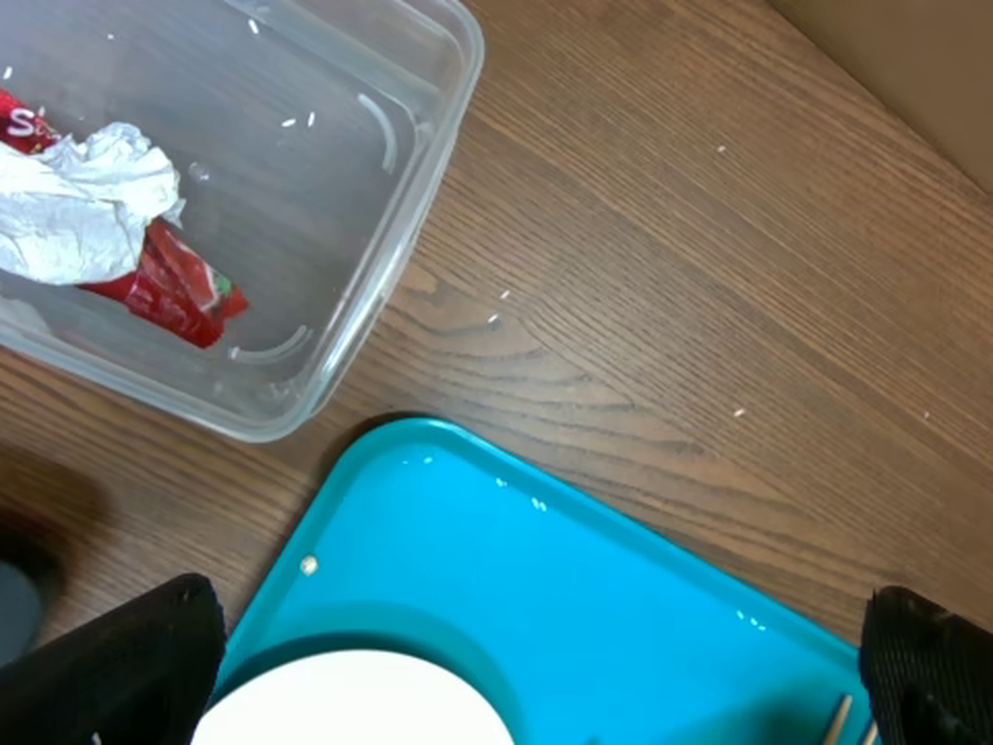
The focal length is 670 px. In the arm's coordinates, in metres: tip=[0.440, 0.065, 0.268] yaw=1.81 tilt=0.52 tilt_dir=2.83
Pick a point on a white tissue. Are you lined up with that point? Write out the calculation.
White tissue: at (52, 210)
Going straight down, the gripper lands at: (394, 429)
Offset right in the picture ~ -0.139 m
Offset up in the picture ~ 0.094 m
Picture right, in the arm's axes = (cos(yaw), sin(yaw)) = (cos(1.81), sin(1.81)) = (-0.237, 0.972)
Picture up, in the arm's axes = (-sin(yaw), cos(yaw)) = (-0.972, -0.237)
Move = offset right * picture right + offset up * picture up = -0.139 * (-0.237, 0.972) + 0.094 * (-0.972, -0.237) = (-0.058, -0.157) m
Target = tip + move = (0.440, 0.065) + (-0.058, -0.157) = (0.382, -0.092) m
Distance to move = sqrt((-0.058)**2 + (-0.157)**2) = 0.167 m
Lined up (within 0.02 m)? 0.167 >= 0.02, so no
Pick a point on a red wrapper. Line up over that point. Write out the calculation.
Red wrapper: at (176, 290)
Going straight down, the gripper lands at: (394, 429)
Offset right in the picture ~ -0.098 m
Offset up in the picture ~ 0.065 m
Picture right, in the arm's axes = (cos(yaw), sin(yaw)) = (cos(1.81), sin(1.81)) = (-0.237, 0.972)
Picture up, in the arm's axes = (-sin(yaw), cos(yaw)) = (-0.972, -0.237)
Move = offset right * picture right + offset up * picture up = -0.098 * (-0.237, 0.972) + 0.065 * (-0.972, -0.237) = (-0.040, -0.111) m
Target = tip + move = (0.440, 0.065) + (-0.040, -0.111) = (0.400, -0.046) m
Distance to move = sqrt((-0.040)**2 + (-0.111)**2) = 0.118 m
Lined up already (within 0.02 m)? 0.118 >= 0.02, so no
